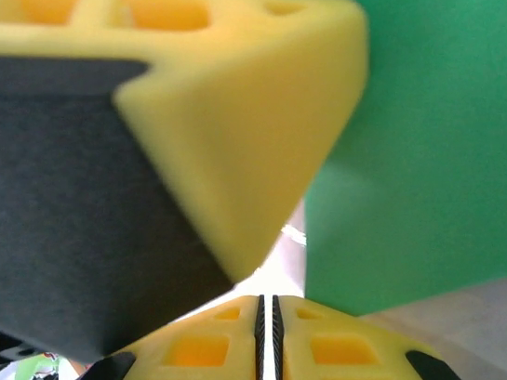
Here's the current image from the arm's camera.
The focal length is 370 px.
<question>Do you need to move left to be aligned with the green sheet seen at <437, 192>?</question>
<answer>No</answer>
